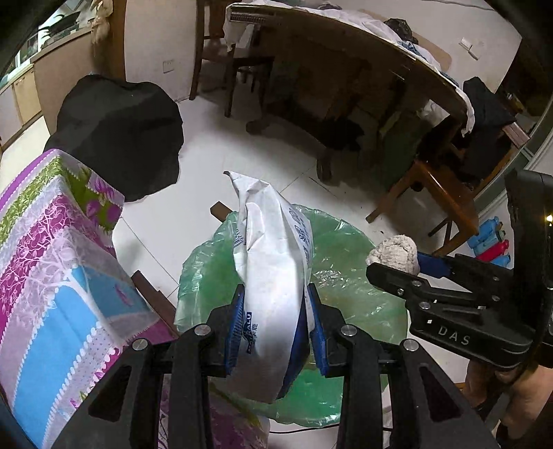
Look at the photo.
please estimate depth for the spot at pixel (111, 122)
A rough figure will do. Use a full sentence.
The estimated depth of the spot at pixel (111, 122) from the camera is 60 cm.
which one is more distant the spot at pixel (371, 153) or the spot at pixel (408, 174)
Use a full sentence.
From the camera's viewpoint, the farther of the spot at pixel (371, 153) and the spot at pixel (408, 174) is the spot at pixel (371, 153).
How far do you reckon the spot at pixel (207, 136) is from the bag near (345, 262)? A rough figure will do. Use a full sentence. It may not be in the frame, in which case answer "can't see it".
From the spot at pixel (207, 136) to the bag near (345, 262) it is 109 cm.
